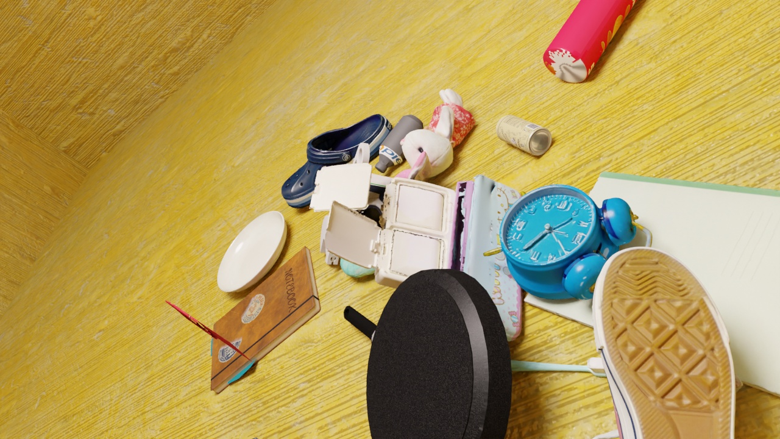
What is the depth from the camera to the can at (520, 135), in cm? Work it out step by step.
Edge pixels: (496, 123), (550, 146)
Real size across the view ≈ 7.9 cm
Apparent size = sqrt((550 - 496)^2 + (146 - 123)^2) = 59 px
Focal length ≈ 560 px
Depth = focal length * real size / apparent size = 560 * 7.9 / 59 = 75.0 cm
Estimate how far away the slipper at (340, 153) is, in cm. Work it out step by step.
Edge pixels: (281, 194), (386, 118)
Real size across the view ≈ 24.4 cm
Apparent size = sqrt((386 - 281)^2 + (194 - 118)^2) = 130 px
Depth = focal length * real size / apparent size = 560 * 24.4 / 130 = 105.1 cm
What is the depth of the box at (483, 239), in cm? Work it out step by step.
Edge pixels: (506, 185), (509, 341)
Real size across the view ≈ 18.2 cm
Apparent size = sqrt((509 - 506)^2 + (341 - 185)^2) = 156 px
Depth = focal length * real size / apparent size = 560 * 18.2 / 156 = 65.3 cm
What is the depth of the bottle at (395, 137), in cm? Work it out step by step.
Edge pixels: (414, 115), (381, 172)
Real size across the view ≈ 11.3 cm
Apparent size = sqrt((414 - 381)^2 + (172 - 115)^2) = 66 px
Depth = focal length * real size / apparent size = 560 * 11.3 / 66 = 95.9 cm
